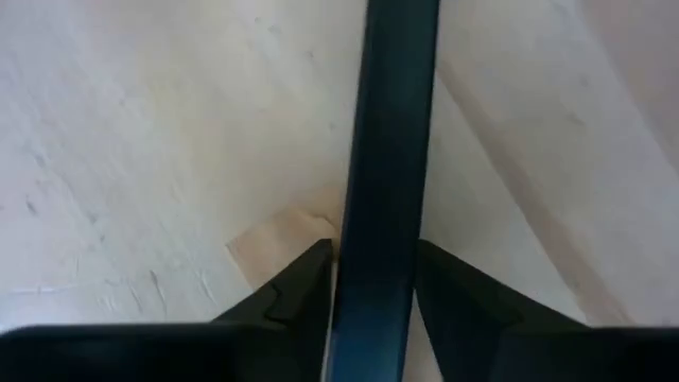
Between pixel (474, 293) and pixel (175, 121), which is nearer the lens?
It's pixel (474, 293).

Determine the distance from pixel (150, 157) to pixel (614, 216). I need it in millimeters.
Around 149 millimeters, point to point.

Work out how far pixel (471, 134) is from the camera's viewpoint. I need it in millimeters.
Roughly 107 millimeters.

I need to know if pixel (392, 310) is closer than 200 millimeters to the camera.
yes

